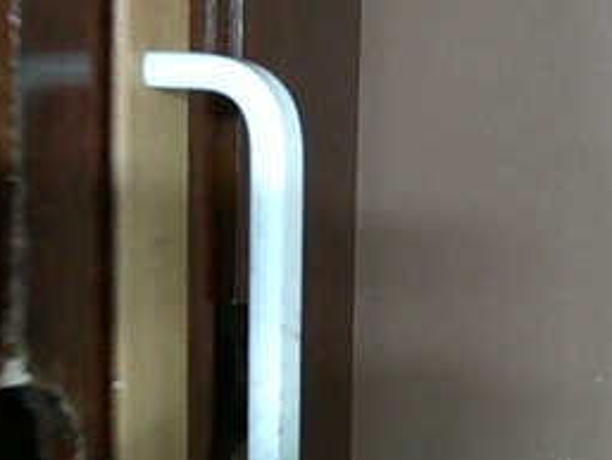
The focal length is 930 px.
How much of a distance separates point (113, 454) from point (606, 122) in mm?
202

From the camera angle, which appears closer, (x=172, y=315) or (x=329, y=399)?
(x=172, y=315)

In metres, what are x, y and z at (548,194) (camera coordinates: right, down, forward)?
(0.087, -0.013, 0.324)

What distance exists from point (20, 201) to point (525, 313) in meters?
0.211

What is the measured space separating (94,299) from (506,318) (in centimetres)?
18.6

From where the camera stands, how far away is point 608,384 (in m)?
0.323

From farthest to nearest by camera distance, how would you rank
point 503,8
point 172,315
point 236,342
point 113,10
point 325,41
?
point 503,8 → point 325,41 → point 236,342 → point 172,315 → point 113,10

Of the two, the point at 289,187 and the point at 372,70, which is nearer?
the point at 289,187

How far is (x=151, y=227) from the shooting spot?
20.2 centimetres

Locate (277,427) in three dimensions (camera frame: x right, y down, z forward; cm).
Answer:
(-0.5, 4.1, 19.8)

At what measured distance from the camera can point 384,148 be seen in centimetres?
34.4

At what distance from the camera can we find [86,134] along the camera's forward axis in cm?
18.5

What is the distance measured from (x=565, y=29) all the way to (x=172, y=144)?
16.9 cm

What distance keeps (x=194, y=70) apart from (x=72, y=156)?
0.032 m

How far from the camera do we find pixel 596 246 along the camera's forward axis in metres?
0.319

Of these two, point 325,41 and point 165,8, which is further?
point 325,41

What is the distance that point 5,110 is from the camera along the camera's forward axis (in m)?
0.164

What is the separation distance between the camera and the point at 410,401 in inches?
13.84

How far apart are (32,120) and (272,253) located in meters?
0.053

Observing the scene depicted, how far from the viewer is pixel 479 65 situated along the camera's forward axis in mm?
328

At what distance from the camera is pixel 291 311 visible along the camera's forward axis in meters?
0.198

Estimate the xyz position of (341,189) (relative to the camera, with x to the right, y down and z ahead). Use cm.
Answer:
(1.3, -1.4, 32.9)

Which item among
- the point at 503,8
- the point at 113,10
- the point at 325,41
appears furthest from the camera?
the point at 503,8
